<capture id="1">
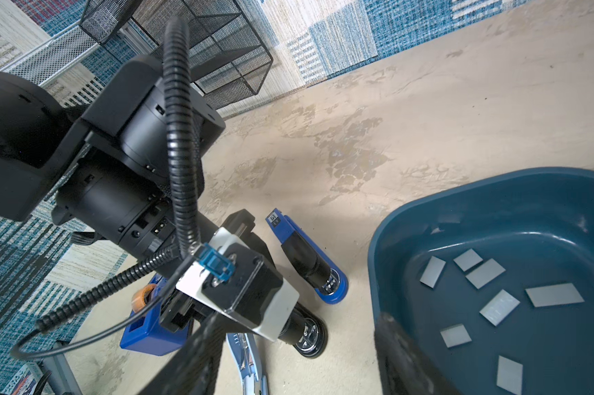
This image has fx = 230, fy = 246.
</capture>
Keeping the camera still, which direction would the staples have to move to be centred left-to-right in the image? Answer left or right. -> left
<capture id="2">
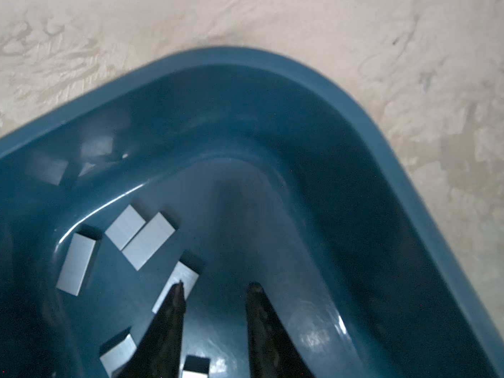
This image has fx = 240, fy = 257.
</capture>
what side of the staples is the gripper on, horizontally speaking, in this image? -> right
